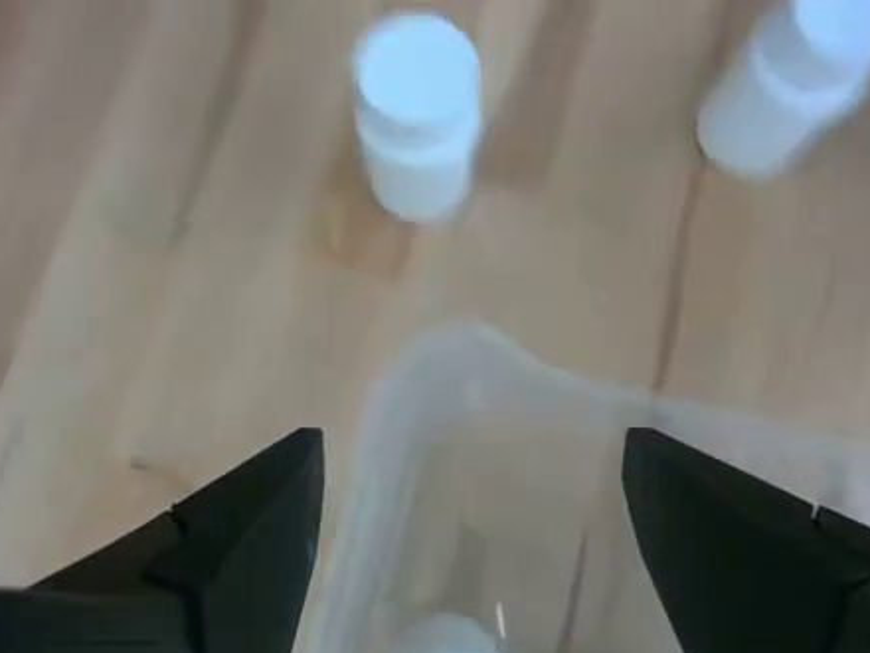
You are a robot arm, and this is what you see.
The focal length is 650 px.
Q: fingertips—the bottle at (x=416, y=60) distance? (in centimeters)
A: 12.9 cm
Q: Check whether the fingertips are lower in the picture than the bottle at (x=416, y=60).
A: yes
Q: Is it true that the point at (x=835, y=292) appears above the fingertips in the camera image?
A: yes
